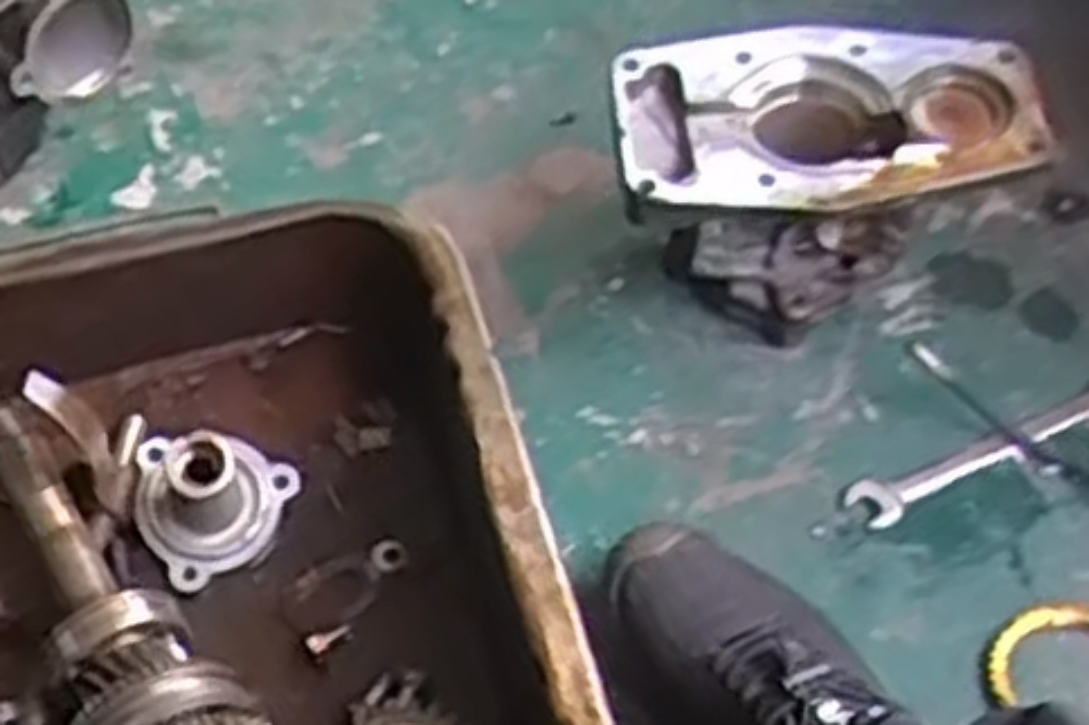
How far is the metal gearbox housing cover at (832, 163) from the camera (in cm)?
82.0
